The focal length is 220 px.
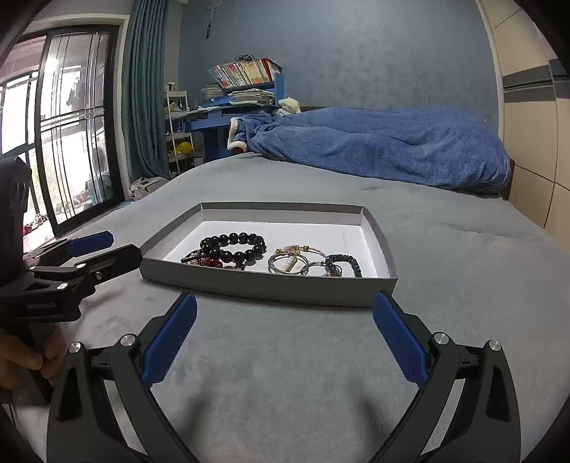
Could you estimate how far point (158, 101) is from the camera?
1593mm

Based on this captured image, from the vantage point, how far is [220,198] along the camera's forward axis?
1.722 feet

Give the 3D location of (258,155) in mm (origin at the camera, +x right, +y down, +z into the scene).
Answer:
(-117, -383, 1019)

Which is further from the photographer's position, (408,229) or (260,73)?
(260,73)

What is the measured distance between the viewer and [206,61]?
1.665m

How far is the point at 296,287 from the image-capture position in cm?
19.6

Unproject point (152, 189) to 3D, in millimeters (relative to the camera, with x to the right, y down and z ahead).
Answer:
(-995, -338, 1442)

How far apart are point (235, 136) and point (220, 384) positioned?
1.114 m

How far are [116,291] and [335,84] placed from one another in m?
1.886

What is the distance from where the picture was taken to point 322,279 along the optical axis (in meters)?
0.187

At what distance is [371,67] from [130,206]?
6.029 feet

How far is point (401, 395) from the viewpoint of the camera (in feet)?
0.355

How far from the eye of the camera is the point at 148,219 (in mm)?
408

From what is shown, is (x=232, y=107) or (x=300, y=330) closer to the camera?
(x=300, y=330)

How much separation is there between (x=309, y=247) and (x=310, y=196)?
264 millimetres

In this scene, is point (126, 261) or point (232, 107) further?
point (232, 107)

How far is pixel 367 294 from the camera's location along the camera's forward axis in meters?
0.188

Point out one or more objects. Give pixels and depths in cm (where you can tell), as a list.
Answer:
- black bead bracelet (233, 246)
- window (53, 142)
- blue blanket (385, 146): 81.8 cm
- white floor (344, 238): 32.0 cm
- dark blue braided bracelet (344, 264)
